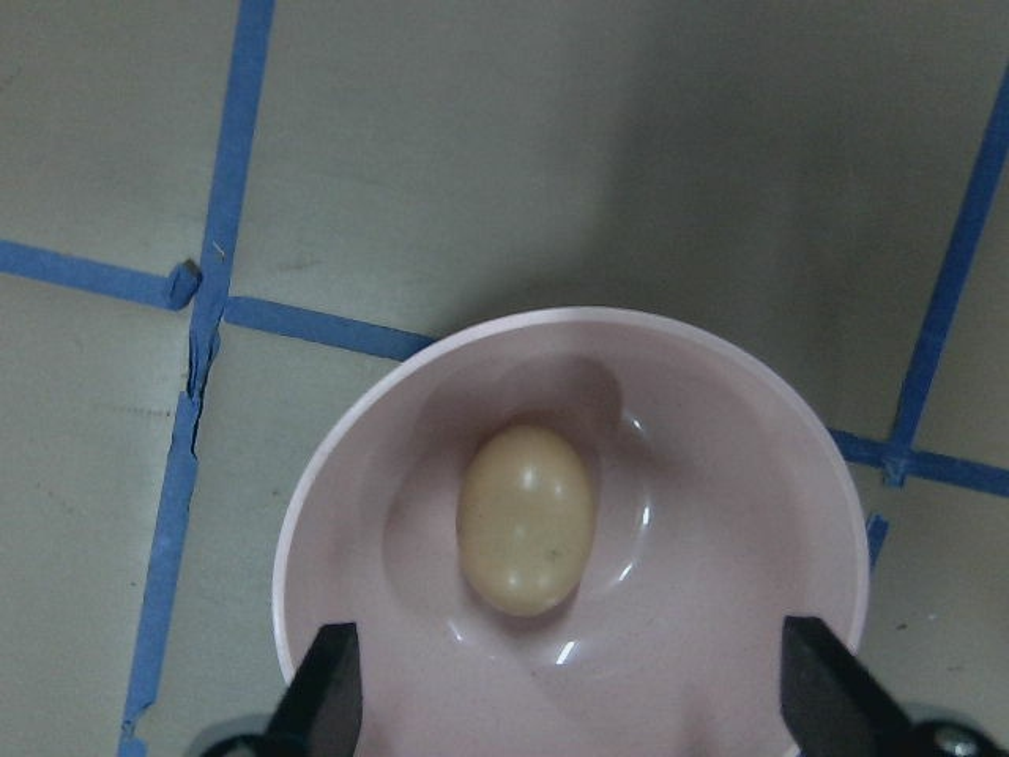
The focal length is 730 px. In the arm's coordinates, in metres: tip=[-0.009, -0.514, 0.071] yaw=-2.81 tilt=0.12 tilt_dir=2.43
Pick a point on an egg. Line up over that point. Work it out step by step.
Egg: pixel (525, 516)
Where the gripper would land: (544, 556)
Error right in the image ≈ -0.006 m
Error up in the image ≈ 0.011 m
Image right, in the arm's axes = (cos(yaw), sin(yaw)) = (cos(-2.81), sin(-2.81)) = (-0.946, -0.326)
Image up, in the arm's axes = (-sin(yaw), cos(yaw)) = (0.326, -0.946)
Move = error right · image right + error up · image up = -0.006 · (-0.946, -0.326) + 0.011 · (0.326, -0.946) = (0.009, -0.008) m
Goal = tip + move = (-0.009, -0.514) + (0.009, -0.008) = (0.000, -0.522) m
Distance to move = √(0.009² + (-0.008)²) = 0.012 m
Lined up already (within 0.02 m)? 0.012 < 0.02, so yes
